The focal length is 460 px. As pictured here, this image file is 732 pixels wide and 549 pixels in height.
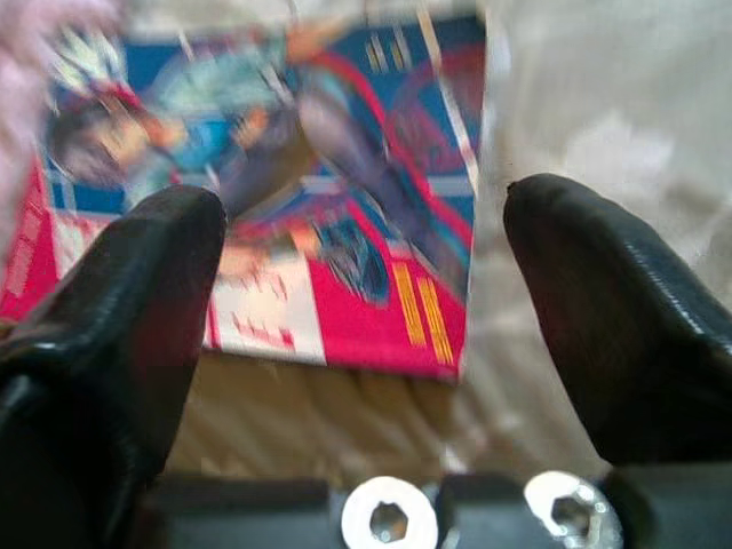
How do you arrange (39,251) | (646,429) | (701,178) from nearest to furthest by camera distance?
(646,429) → (701,178) → (39,251)

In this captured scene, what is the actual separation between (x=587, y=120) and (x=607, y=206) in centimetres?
13.5

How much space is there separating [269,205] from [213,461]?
0.12 m

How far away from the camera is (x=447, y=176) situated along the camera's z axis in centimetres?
18.0

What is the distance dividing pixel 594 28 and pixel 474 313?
0.14m

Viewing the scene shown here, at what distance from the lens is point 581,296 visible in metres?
0.07

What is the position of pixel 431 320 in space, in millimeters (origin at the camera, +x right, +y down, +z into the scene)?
(26, 19, 170)

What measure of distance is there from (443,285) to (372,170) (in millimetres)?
56

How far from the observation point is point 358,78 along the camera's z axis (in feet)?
0.67

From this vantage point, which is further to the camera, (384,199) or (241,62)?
(241,62)

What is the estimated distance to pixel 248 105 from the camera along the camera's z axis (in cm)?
21.4

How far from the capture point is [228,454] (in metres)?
0.20

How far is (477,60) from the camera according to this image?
7.45 inches

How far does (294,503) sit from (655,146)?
192 millimetres

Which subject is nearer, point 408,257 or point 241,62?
point 408,257

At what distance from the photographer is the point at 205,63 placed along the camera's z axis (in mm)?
230

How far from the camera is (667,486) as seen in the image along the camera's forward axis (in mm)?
49

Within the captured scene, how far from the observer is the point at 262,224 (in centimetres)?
19.5

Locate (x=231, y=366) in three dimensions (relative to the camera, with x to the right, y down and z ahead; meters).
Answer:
(-0.055, 0.041, 0.194)

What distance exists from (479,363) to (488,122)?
0.333 ft

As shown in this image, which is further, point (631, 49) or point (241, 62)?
point (241, 62)

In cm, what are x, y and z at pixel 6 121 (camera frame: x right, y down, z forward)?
(-17.7, -7.4, 22.7)

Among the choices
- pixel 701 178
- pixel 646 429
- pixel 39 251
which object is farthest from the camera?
pixel 39 251
